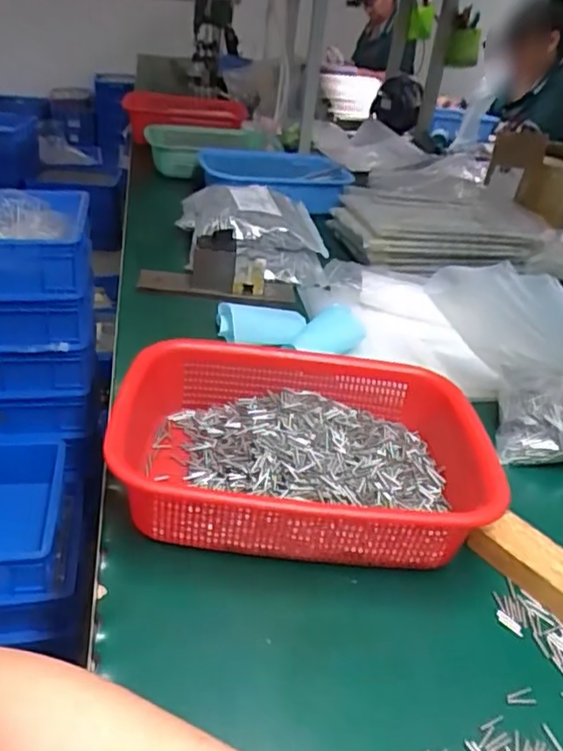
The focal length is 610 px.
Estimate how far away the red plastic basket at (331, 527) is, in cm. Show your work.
Endpoints: (104, 436), (509, 487)
True size: about 33.7 cm
Apparent size = sqrt((509 - 104)^2 + (487 - 436)^2) = 408 px
Depth = focal length * true size / apparent size = 610 * 33.7 / 408 = 50.4 cm
